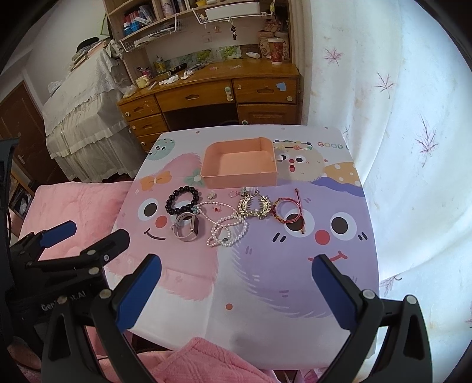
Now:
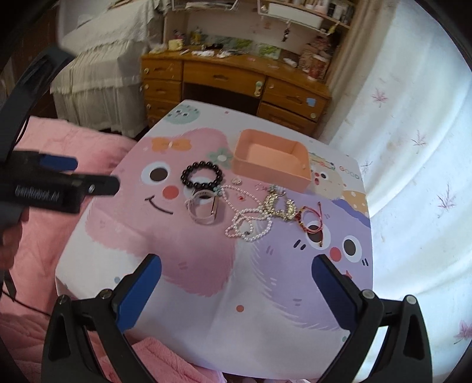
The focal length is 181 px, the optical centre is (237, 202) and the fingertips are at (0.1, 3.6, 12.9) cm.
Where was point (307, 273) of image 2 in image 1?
[291, 263]
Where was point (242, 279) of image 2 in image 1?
[227, 281]
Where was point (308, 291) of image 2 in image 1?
[294, 281]
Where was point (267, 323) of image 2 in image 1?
[257, 317]
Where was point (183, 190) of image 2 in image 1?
[170, 217]
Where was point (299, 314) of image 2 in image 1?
[288, 304]
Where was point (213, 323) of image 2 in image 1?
[207, 323]
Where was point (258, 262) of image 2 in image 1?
[239, 263]
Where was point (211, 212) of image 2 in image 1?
[190, 230]
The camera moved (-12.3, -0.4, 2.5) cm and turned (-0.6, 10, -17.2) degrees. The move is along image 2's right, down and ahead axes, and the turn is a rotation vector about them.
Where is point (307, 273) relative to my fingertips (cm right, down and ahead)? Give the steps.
In image 1: (291, 263)
Lens distortion: too large to triangulate
Depth by eye ≈ 30.3 cm
Right of the camera ≈ 13.3 cm
Down from the camera ≈ 13.2 cm
Offset = (right, down, depth) − fingertips = (13.3, 13.2, 30.3) − (0.1, 3.6, 12.9) = (13.2, 9.6, 17.4) cm
Would closing now pinch that exact spot? no
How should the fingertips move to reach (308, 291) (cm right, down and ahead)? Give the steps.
In image 1: (294, 281)
Lens distortion: too large to triangulate
Depth by eye ≈ 28.3 cm
Right of the camera ≈ 13.1 cm
Down from the camera ≈ 16.2 cm
Offset = (right, down, depth) − fingertips = (13.1, 16.2, 28.3) − (0.1, 3.6, 12.9) = (13.0, 12.6, 15.4) cm
Would closing now pinch that exact spot? no
